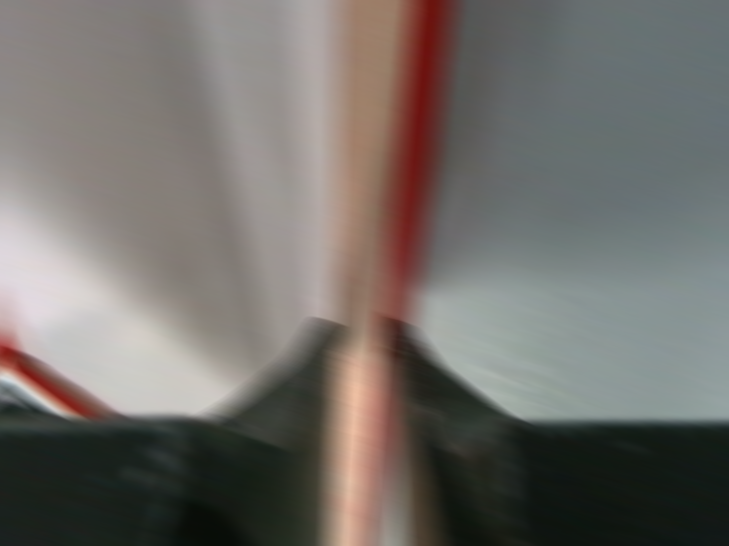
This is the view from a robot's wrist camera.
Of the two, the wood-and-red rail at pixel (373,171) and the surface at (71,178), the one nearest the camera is the wood-and-red rail at pixel (373,171).
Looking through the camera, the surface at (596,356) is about thirteen centimetres away.
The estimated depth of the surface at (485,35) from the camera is ten centimetres.
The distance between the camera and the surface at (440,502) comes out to six centimetres.
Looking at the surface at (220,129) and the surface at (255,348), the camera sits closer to the surface at (220,129).
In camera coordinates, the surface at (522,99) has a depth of eleven centimetres.
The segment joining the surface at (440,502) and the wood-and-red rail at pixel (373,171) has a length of eight centimetres.
